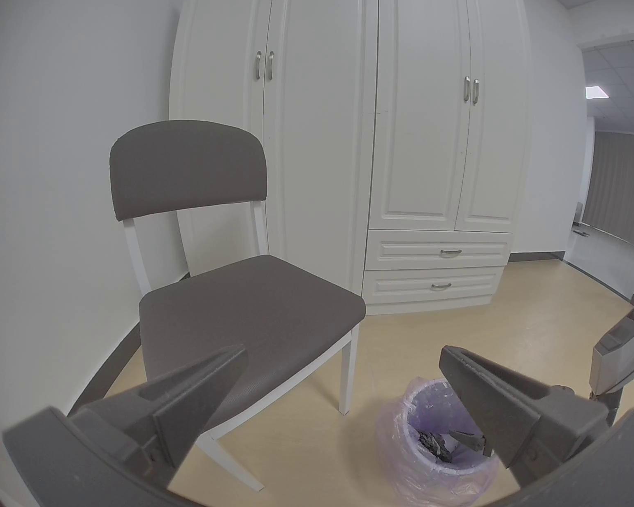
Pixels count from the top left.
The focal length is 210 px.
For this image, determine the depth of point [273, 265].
It's about 21.9 inches away.
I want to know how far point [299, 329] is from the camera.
The camera is 13.3 inches from point [299, 329].
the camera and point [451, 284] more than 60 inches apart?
no
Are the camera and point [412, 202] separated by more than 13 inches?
yes
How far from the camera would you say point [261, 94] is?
I'd say 25.0 inches.
